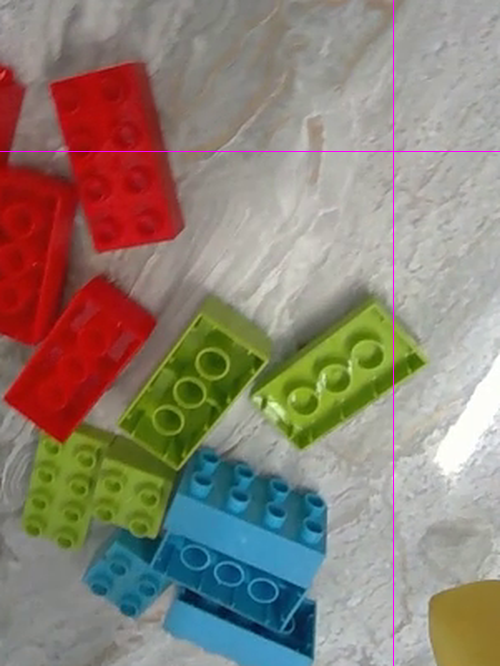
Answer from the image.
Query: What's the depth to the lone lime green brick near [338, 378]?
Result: 26.0 centimeters.
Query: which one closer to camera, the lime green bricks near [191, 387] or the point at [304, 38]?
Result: The point at [304, 38].
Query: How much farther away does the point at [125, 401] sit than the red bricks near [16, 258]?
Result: 3.8 centimeters.
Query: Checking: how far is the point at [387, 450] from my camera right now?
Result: 27.8 centimeters.
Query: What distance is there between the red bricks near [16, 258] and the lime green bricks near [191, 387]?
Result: 8.6 centimeters.
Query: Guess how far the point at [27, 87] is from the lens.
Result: 23.6 centimeters.
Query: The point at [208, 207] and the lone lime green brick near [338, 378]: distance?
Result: 8.4 centimeters.
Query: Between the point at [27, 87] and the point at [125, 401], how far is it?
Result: 13.6 centimeters.
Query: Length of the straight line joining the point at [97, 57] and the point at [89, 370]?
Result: 12.1 centimeters.
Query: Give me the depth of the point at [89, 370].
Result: 25.8 centimeters.
